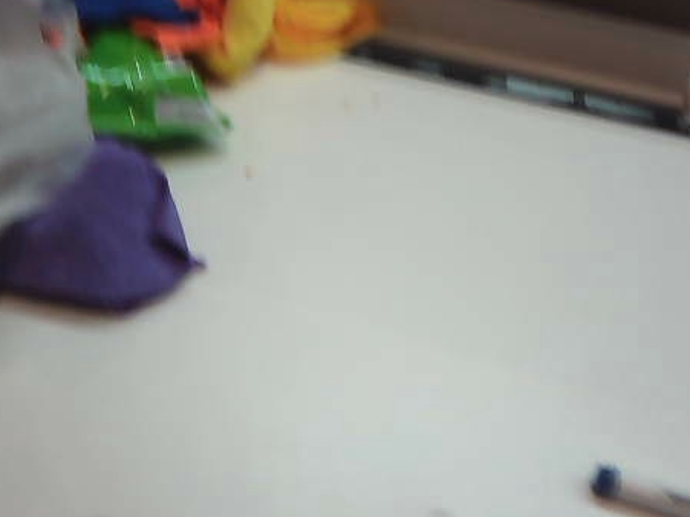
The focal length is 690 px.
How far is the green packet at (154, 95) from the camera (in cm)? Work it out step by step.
Physical size: about 7.3 cm
Opposite edges: (154, 48), (154, 139)
Size in the image = 139 - 48 = 91 px
Depth = focal length * physical size / size in the image = 690 * 7.3 / 91 = 55.4 cm
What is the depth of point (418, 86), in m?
0.675
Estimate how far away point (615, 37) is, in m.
0.701
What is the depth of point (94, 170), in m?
0.429
